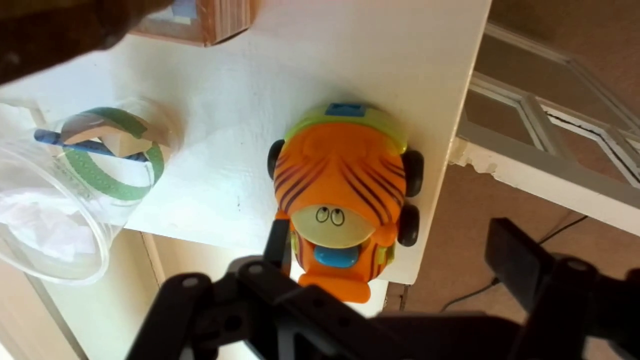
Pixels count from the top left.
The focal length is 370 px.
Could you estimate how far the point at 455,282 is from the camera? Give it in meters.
1.77 m
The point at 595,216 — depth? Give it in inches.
14 in
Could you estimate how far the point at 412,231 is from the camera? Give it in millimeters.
239 mm
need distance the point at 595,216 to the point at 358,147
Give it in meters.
0.30 m
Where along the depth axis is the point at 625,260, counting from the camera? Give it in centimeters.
150 cm
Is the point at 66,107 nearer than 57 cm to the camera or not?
yep
